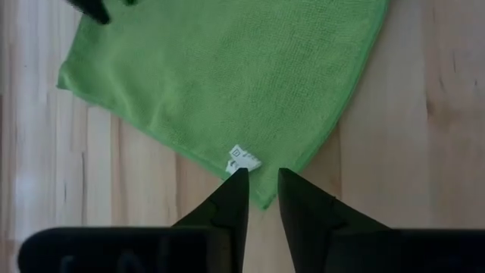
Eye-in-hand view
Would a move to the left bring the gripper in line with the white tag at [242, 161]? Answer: Yes
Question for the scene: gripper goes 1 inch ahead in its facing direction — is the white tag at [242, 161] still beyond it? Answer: Yes
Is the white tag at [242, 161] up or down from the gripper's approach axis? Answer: Down
